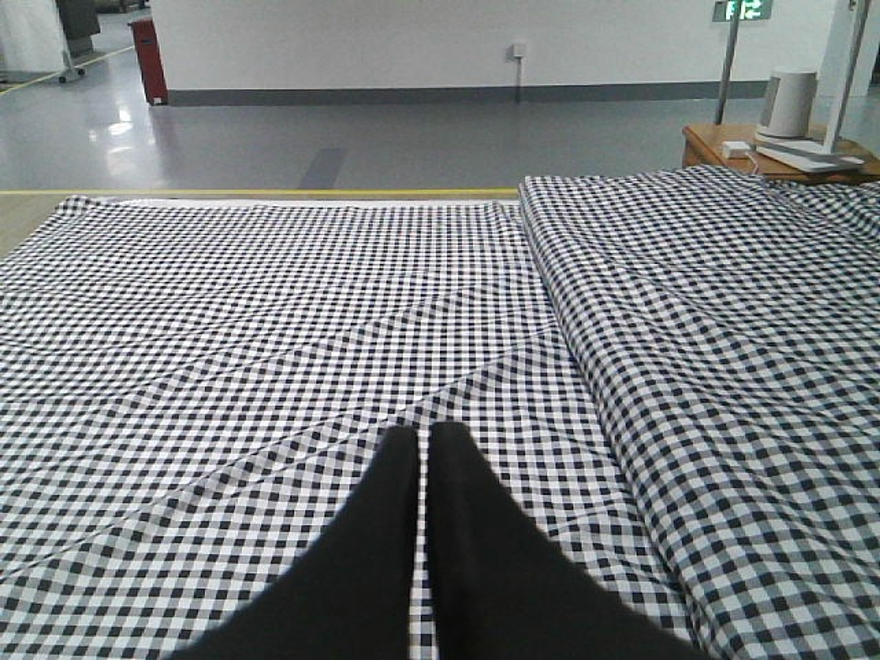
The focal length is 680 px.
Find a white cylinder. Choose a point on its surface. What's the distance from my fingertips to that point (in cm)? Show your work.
Where the fingertips would meet: at (428, 473), depth ≈ 12.0 cm
White cylinder: at (789, 95), depth ≈ 181.1 cm
Forward = object depth - fingertip depth = 181.1 - 12.0 = 169.1 cm
Right of the fingertips ≈ 95.7 cm
Down from the fingertips ≈ -58.4 cm
Distance = √(forward² + right² + down²) = √(169.1² + 95.7² + (-58.4)²) = 202.9 cm
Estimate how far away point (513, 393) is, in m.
0.885
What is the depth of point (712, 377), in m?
0.770
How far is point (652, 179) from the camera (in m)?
1.373
